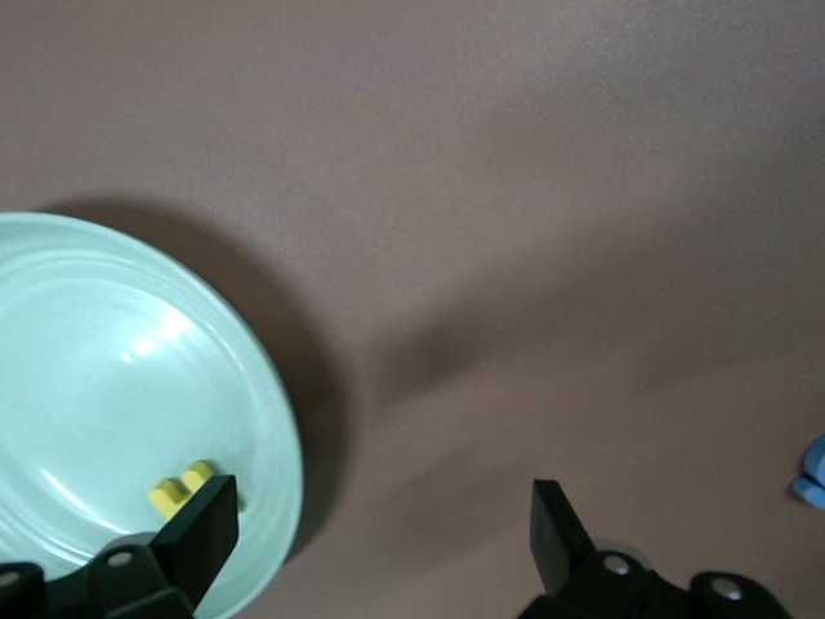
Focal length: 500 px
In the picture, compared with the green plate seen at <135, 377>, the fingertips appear lower.
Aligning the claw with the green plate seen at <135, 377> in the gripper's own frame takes 11.5 cm left and 2.9 cm up.
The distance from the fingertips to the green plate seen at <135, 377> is 13.3 cm.
